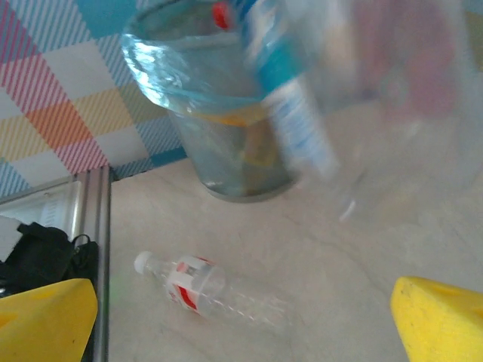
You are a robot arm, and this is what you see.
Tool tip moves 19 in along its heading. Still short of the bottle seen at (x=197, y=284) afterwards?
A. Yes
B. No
B.
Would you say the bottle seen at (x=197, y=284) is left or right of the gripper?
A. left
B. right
A.
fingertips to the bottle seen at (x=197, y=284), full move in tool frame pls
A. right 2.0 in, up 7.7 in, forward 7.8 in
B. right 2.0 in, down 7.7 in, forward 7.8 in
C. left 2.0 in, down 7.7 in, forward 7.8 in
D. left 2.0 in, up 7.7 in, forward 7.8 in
C.
